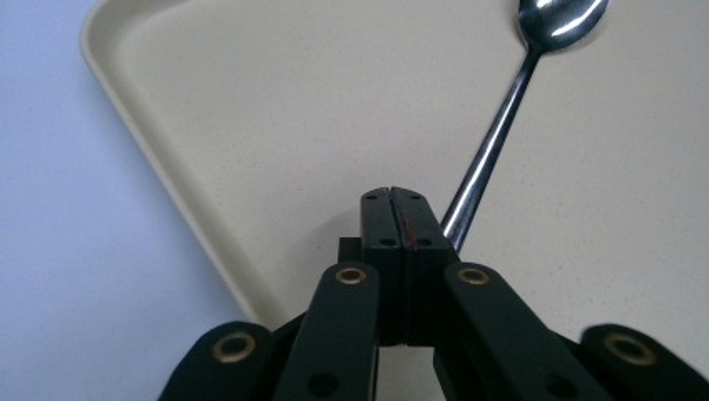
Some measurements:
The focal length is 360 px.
Q: In this picture, how far from the camera is the spot at 693,363? Tell me briefly.
A: The spot at 693,363 sits about 10.7 cm away.
Q: dist the spoon handle at pixel 489,154 to the spot at 693,363? Tell me briefly.
A: Around 8.7 cm.
Q: Where along the depth axis is the spoon handle at pixel 489,154, counting from the camera? Tell me briefly.
A: That's 13.6 cm.
Q: what is distance of the spot at 582,127 to the camera
Tell me briefly.
A: 14.4 cm.
Q: Kindly provide the distance between the spot at 582,127 and the spot at 377,166. Tell me briefly.
A: 8.5 cm or so.
Q: Along the viewing direction, how far away is the spot at 601,45? Tell me briefly.
A: I'd say 16.4 cm.
Q: For this image, determine the depth of the spot at 594,253. Tell me briefly.
A: Close to 12.1 cm.
Q: Estimate the distance between the camera and the spot at 684,301. Tell me briefly.
A: Estimated at 11.6 cm.
